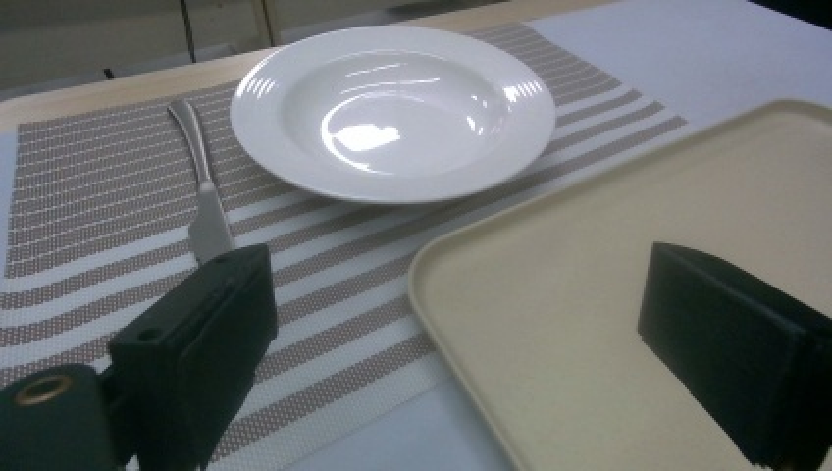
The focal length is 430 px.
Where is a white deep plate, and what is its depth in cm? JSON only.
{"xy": [393, 114], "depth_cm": 31.8}
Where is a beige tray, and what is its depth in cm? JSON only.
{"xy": [526, 283], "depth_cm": 22.5}
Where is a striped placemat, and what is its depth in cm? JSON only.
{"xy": [99, 256], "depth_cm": 22.8}
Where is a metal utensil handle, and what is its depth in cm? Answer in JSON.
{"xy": [181, 108], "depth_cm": 31.4}
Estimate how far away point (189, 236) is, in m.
0.239
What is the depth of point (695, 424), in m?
0.182
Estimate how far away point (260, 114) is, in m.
0.269
